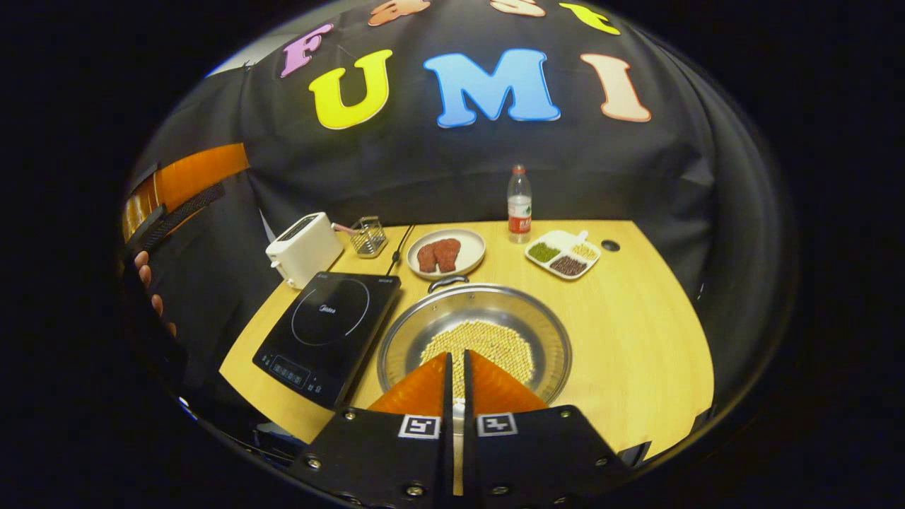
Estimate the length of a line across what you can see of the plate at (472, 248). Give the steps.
Actual size: about 21.6 cm
Opposite edges: (406, 261), (485, 245)
Size in pixels = sqrt((485 - 406)^2 + (261 - 245)^2) = 81 px
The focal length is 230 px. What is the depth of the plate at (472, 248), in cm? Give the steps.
Depth = focal length * actual size / size in pixels = 230 * 21.6 / 81 = 61.3 cm
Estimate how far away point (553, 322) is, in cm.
30.7
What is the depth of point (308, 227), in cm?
52.8
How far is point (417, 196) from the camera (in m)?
0.71
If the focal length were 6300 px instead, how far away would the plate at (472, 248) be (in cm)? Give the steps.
Depth = focal length * actual size / size in pixels = 6300 * 21.6 / 81 = 1680.0 cm
